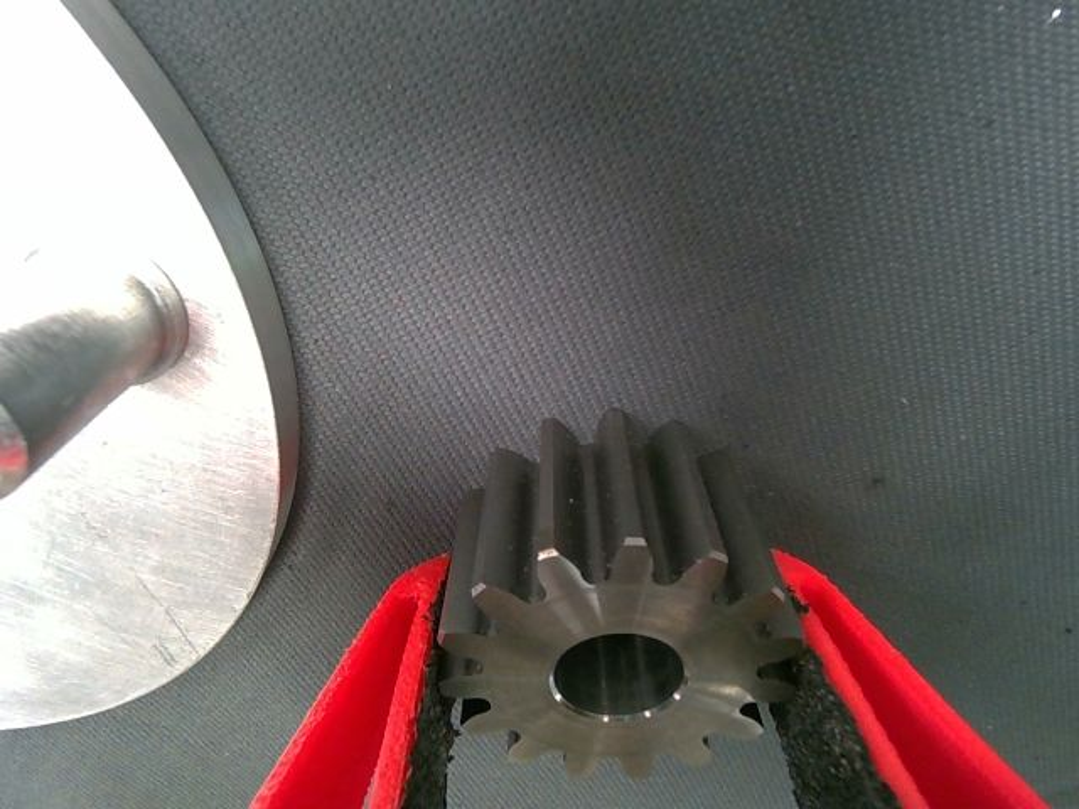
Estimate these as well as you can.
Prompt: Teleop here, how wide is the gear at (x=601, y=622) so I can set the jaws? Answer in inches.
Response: About 1.7 inches across.

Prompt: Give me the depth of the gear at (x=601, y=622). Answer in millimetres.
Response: Somewhere near 72 millimetres.

